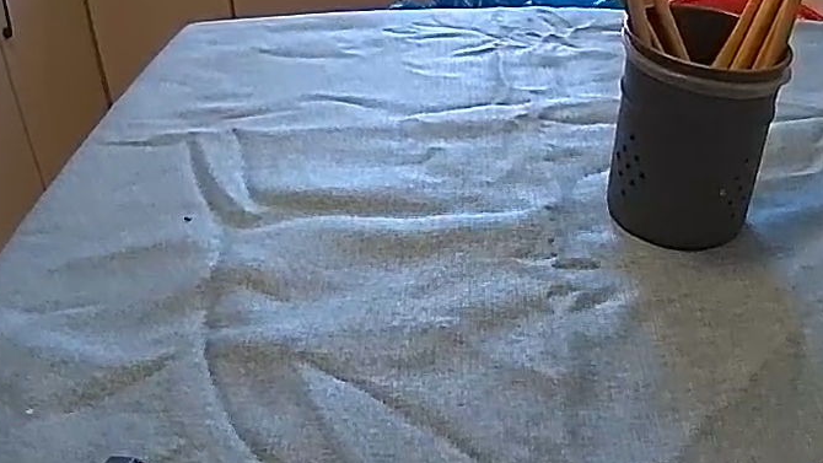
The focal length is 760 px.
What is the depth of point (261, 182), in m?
0.411
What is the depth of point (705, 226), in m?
0.354
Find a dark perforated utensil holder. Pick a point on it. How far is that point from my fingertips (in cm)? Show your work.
Where the fingertips would meet: at (485, 439), depth ≈ 13.1 cm
Dark perforated utensil holder: at (693, 128), depth ≈ 32.4 cm
Forward = object depth - fingertip depth = 32.4 - 13.1 = 19.3 cm
Right of the fingertips ≈ 9.2 cm
Down from the fingertips ≈ -8.6 cm
Total distance = √(forward² + right² + down²) = √(19.3² + 9.2² + (-8.6)²) = 23.0 cm
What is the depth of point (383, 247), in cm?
36.3
